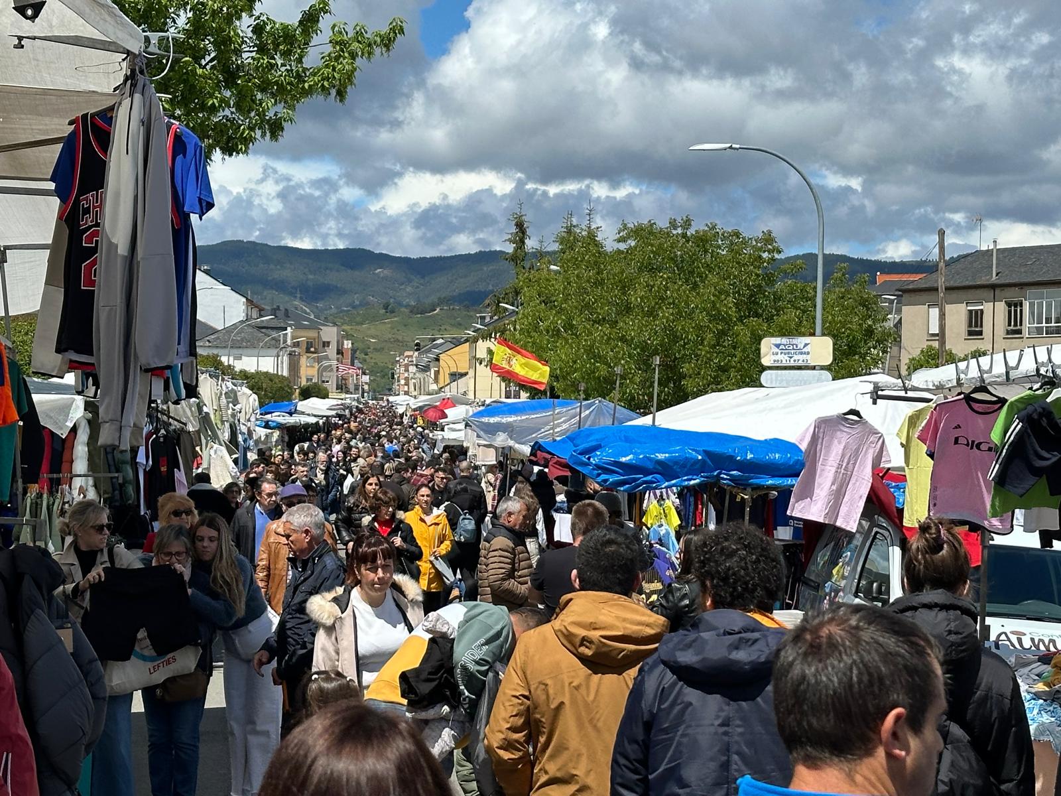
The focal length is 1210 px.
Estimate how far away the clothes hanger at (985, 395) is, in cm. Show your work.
Endpoints: (963, 396), (1007, 399)
Actual size ~ 28.4 cm
Size in the image = sqrt((1007 - 963)**2 + (399 - 396)**2) = 44 px
Depth = focal length * actual size / size in the image = 1210 * 28.4 / 44 = 781.0 cm
